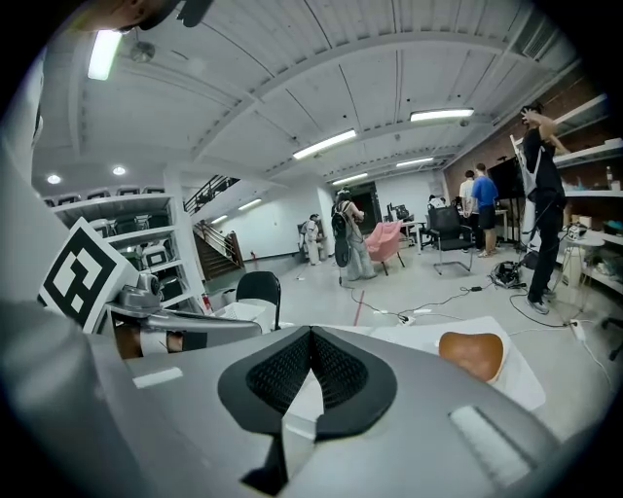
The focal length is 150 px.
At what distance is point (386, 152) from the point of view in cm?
356.4

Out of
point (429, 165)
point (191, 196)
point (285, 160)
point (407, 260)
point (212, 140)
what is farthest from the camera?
point (191, 196)

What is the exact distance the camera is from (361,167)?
4334 mm

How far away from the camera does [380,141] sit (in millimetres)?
2960

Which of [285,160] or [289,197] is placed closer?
[285,160]

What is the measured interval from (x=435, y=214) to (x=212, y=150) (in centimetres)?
403.2

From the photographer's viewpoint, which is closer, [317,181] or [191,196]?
[317,181]

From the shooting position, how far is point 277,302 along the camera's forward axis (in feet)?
2.59

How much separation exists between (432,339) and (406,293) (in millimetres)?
1327

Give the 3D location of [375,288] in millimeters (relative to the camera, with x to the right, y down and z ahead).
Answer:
(893, 495, 1967)

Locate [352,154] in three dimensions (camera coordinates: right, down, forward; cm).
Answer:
(112.8, -276.1, 355.8)

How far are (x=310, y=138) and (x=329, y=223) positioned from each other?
2808mm

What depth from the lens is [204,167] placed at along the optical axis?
220.0 centimetres

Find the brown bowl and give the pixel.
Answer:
[471, 354]

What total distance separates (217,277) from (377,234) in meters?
4.41

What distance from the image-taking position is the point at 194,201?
557.6cm

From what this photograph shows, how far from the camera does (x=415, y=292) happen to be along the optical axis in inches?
61.62

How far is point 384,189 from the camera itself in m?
4.75
